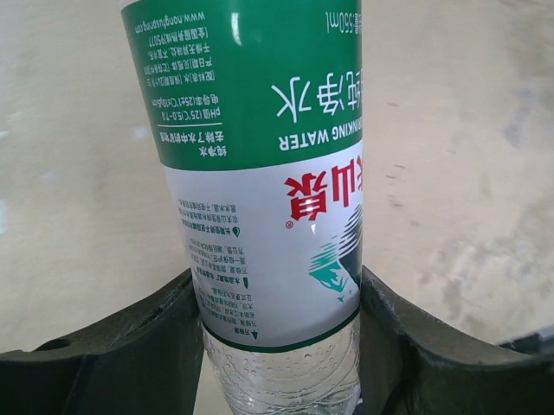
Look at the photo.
> Camera-to-spot at (10, 199) range? Answer in inches.
7.7
> Camera-to-spot at (370, 161) range? Answer in inches.
11.3
> Camera-to-spot at (377, 79) range? Answer in inches.
10.7
